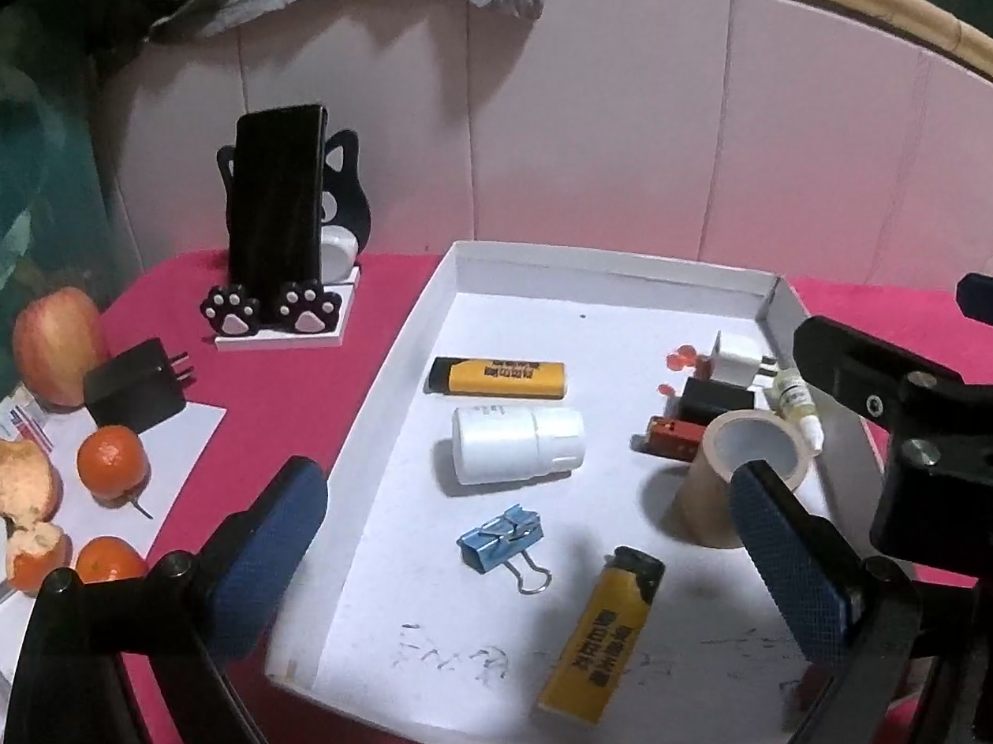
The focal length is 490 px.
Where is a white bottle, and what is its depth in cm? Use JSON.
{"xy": [513, 452], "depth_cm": 20.9}
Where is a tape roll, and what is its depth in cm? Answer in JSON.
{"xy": [708, 503], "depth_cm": 18.9}
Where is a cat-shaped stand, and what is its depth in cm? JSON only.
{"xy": [351, 191], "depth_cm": 33.7}
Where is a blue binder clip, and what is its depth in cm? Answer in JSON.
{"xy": [503, 539], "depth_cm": 19.2}
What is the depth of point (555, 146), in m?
0.35
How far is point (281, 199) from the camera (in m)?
0.30
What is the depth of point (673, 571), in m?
0.19
